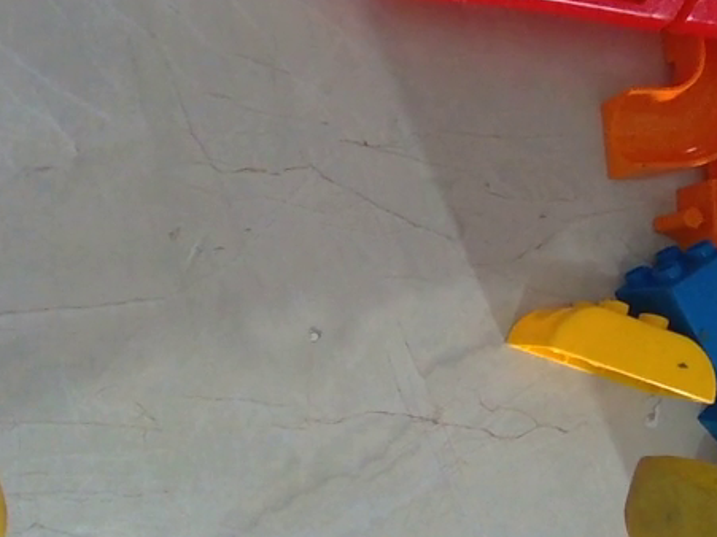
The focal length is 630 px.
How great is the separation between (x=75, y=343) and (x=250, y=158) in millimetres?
88

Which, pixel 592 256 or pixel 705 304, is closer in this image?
pixel 705 304

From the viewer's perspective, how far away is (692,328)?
22.2cm

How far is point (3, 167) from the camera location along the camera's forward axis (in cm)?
20.2

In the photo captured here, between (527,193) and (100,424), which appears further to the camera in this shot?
(527,193)

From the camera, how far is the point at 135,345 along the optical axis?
0.208 m

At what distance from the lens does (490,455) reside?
9.22 inches

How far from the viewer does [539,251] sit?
246mm

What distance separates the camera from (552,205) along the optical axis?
0.817 feet

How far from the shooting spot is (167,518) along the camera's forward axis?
0.674 ft

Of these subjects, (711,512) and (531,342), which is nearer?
(711,512)

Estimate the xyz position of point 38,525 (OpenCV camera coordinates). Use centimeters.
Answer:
(-10.4, 8.4, 19.6)

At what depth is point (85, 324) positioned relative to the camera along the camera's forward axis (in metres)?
0.205

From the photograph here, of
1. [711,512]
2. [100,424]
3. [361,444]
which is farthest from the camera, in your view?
[361,444]

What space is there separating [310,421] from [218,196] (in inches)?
3.39

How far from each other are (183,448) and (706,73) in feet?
0.800

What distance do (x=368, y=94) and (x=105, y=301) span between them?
0.398ft

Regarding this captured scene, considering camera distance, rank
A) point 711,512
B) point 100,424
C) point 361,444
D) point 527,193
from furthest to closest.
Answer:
point 527,193, point 361,444, point 100,424, point 711,512

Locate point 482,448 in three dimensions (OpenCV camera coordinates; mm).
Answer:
(45, 66, 234)

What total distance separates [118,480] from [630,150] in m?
0.224

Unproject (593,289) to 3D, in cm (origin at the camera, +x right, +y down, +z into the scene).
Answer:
(9.1, 0.8, 25.0)

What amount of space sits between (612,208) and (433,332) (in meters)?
0.090

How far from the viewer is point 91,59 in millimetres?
212
